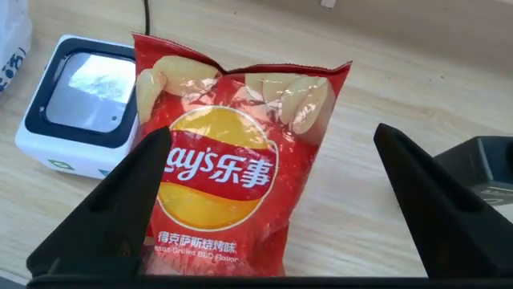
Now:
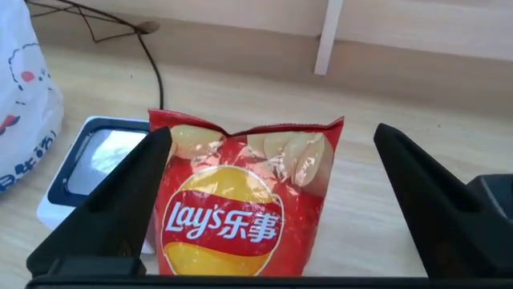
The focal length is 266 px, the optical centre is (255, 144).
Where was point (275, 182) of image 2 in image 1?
[271, 128]
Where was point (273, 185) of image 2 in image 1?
[270, 131]
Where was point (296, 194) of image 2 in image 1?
[292, 142]
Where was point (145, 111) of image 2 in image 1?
[128, 34]
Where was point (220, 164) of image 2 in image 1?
[215, 104]
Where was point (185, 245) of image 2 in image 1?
[176, 186]
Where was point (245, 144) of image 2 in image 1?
[243, 84]
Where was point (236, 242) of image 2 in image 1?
[228, 187]
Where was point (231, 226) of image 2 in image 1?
[223, 171]
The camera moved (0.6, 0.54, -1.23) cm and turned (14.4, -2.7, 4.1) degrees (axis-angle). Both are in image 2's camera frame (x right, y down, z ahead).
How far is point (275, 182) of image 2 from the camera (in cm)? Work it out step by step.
Match in image 1: (271, 128)
Lens distortion: small
Without the rotation = (271, 128) rotated by (-14.4, 2.7, -4.1) degrees = (285, 194)
Parallax in y = 194 - 182 = 12 px
Pixels from centre = 194 - 144 = 50 px
Depth = (focal length × move down - pixels from centre × move ahead) / parallax = (266 × 0.54 - 50 × (-1.23)) / 12 = (143.64 - (-61.5)) / 12 = 205.14 / 12 = 17.1 cm
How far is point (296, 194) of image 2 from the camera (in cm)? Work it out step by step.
Match in image 1: (292, 142)
Lens distortion: small
Without the rotation = (292, 142) rotated by (-14.4, 2.7, -4.1) degrees = (308, 207)
Parallax in y = 207 - 194 = 13 px
Pixels from centre = 207 - 144 = 63 px
Depth = (focal length × move down - pixels from centre × move ahead) / parallax = (266 × 0.54 - 63 × (-1.23)) / 13 = (143.64 - (-77.49)) / 13 = 221.13 / 13 = 17.0 cm
